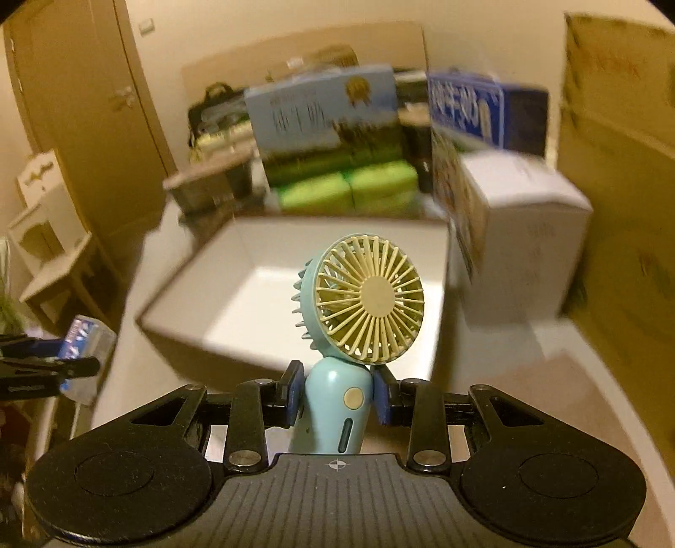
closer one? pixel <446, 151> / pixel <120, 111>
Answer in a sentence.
The nearer to the camera, of pixel <446, 151> and pixel <120, 111>, is pixel <446, 151>.
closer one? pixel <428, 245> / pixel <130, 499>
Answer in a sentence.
The nearer to the camera, of pixel <428, 245> and pixel <130, 499>, is pixel <130, 499>.
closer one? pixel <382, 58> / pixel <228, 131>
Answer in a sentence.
The nearer to the camera, of pixel <382, 58> and pixel <228, 131>, is pixel <228, 131>.
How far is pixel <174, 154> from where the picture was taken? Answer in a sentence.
The depth of pixel <174, 154> is 1.524 m.
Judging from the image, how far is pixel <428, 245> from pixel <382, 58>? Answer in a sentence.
Between pixel <428, 245> and pixel <382, 58>, the distance is 1.560 m.
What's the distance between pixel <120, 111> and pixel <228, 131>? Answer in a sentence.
The direct distance between pixel <120, 111> and pixel <228, 131> works out to 0.948 m.
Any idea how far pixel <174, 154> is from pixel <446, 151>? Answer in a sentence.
The segment joining pixel <174, 154> and pixel <446, 151> has a length of 1.610 m.
